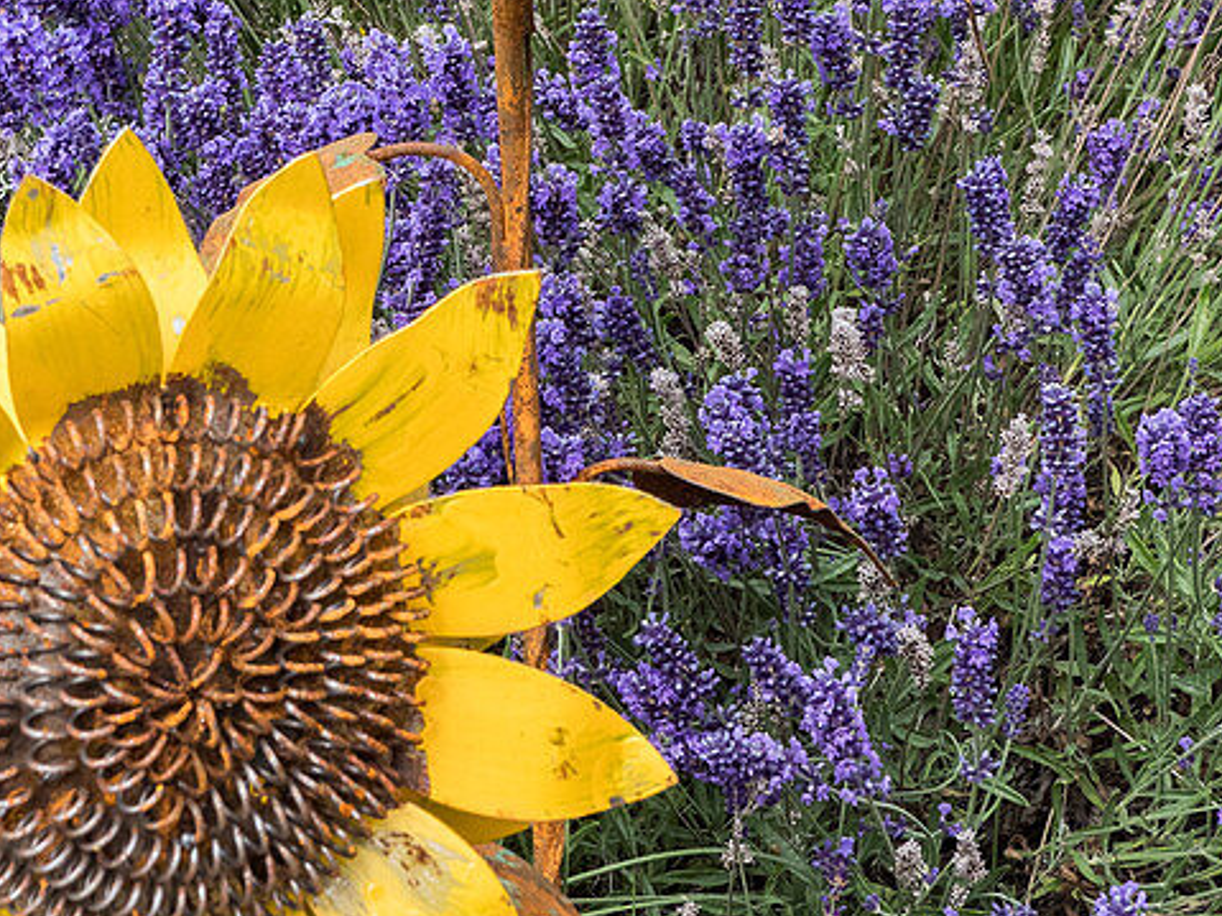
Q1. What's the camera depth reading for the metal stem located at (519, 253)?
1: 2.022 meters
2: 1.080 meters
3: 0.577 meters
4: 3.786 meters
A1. 2

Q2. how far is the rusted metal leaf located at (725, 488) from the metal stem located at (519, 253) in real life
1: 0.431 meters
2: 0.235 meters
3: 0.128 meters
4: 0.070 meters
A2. 3

